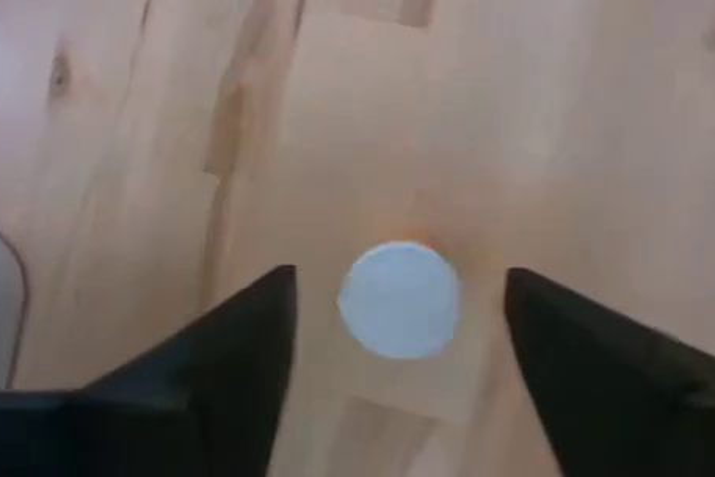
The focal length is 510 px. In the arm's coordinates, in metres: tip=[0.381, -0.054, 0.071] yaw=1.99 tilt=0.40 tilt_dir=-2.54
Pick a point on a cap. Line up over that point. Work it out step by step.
Cap: at (399, 298)
Spot straight below the gripper: (404, 285)
Gap right in the picture ≈ 0.000 m
Gap up in the picture ≈ -0.003 m
Picture right, in the arm's axes = (cos(yaw), sin(yaw)) = (cos(1.99), sin(1.99)) = (-0.407, 0.913)
Picture up, in the arm's axes = (-sin(yaw), cos(yaw)) = (-0.913, -0.407)
Move = gap right × picture right + gap up × picture up = 0.000 × (-0.407, 0.913) + (-0.003) × (-0.913, -0.407) = (0.003, 0.001) m
New position = tip + move = (0.381, -0.054) + (0.003, 0.001) = (0.384, -0.053) m
Length of the move = √(0.003² + 0.001²) = 0.003 m
Lined up before the move (within 0.02 m)? 0.003 < 0.02, so yes
